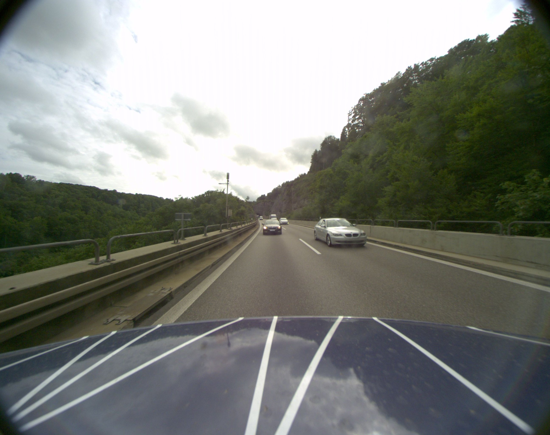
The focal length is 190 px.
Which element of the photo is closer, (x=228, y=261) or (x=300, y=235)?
(x=228, y=261)

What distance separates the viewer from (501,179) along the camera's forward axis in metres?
9.20

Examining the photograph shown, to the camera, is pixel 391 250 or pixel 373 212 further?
pixel 373 212

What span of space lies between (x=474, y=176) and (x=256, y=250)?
13.3 m

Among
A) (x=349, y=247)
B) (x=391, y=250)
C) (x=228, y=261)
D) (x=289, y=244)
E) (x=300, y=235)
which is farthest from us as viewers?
(x=300, y=235)

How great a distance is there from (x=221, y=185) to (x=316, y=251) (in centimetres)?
739

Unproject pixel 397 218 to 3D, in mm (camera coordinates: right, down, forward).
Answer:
(8438, -55, 13391)

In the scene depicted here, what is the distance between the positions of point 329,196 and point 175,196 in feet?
182

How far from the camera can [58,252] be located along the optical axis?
133 ft

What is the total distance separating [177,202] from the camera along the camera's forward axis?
71215mm

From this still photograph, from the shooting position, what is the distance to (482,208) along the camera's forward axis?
26.6 ft

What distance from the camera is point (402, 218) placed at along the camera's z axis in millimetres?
12561

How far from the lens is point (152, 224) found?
61.6 m

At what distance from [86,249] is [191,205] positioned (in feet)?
107

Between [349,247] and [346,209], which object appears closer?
[349,247]

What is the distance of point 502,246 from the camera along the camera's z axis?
5.20 metres

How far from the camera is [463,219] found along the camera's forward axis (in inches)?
349

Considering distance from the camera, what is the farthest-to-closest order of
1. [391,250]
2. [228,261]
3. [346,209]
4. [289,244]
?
[346,209] > [289,244] > [391,250] > [228,261]

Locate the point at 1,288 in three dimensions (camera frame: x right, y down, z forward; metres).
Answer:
(-60.05, 14.97, 42.26)

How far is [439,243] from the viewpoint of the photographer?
722 centimetres

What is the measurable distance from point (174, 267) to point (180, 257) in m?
0.33

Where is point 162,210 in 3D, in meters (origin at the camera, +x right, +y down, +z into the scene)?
(-39.90, -3.31, 67.71)

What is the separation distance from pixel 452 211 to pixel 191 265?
465 inches
